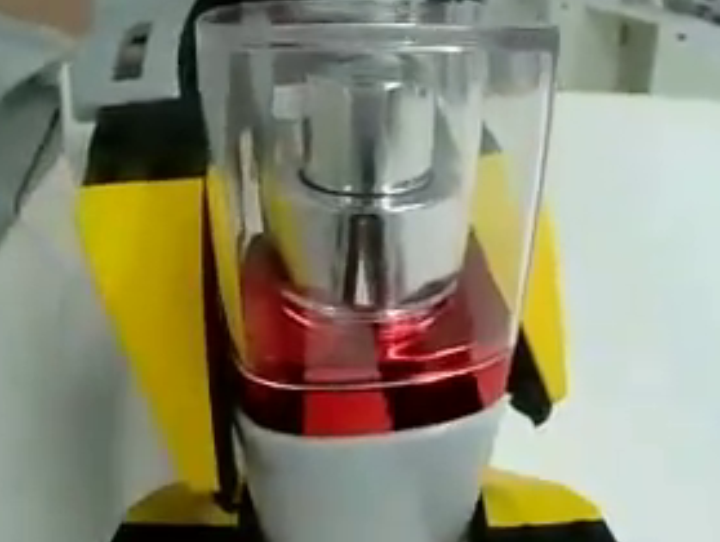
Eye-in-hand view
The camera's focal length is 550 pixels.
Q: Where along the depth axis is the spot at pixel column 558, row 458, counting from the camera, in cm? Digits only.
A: 20.5
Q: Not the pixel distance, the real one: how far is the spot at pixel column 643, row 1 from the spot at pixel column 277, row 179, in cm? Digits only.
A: 430.9
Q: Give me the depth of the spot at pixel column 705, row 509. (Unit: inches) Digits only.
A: 6.8
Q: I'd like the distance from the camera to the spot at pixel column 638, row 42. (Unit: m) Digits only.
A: 2.802
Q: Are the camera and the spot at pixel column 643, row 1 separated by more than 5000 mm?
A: No
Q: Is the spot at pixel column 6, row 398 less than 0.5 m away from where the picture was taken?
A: Yes
